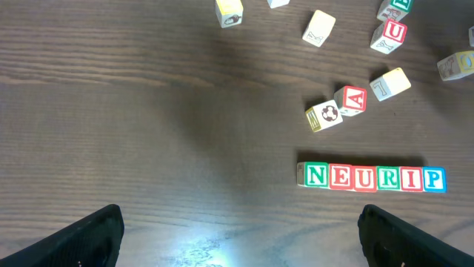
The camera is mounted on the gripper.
Find: distance between gripper tips and the red-faced cube seen at 351,96. Answer in mm.
About 267 millimeters.

